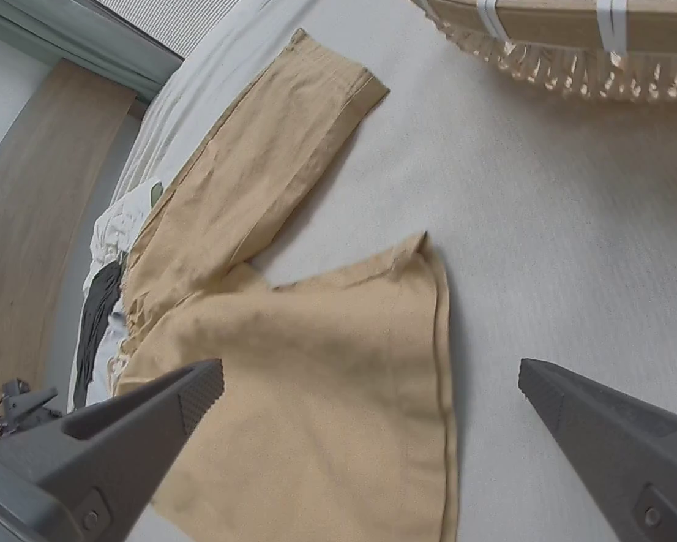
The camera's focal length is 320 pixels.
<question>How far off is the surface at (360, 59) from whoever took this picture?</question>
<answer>228 millimeters</answer>
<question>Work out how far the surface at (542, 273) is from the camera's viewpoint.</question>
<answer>109 millimeters</answer>
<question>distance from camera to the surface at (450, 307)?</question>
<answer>135 millimeters</answer>
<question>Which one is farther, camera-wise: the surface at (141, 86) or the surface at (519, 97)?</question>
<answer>The surface at (141, 86)</answer>
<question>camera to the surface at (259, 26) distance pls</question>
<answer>462 millimeters</answer>
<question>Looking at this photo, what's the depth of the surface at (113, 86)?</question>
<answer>1084 millimeters</answer>
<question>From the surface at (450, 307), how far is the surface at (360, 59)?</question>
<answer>216 millimeters</answer>
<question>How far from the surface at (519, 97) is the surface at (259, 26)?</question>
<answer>545 millimeters</answer>
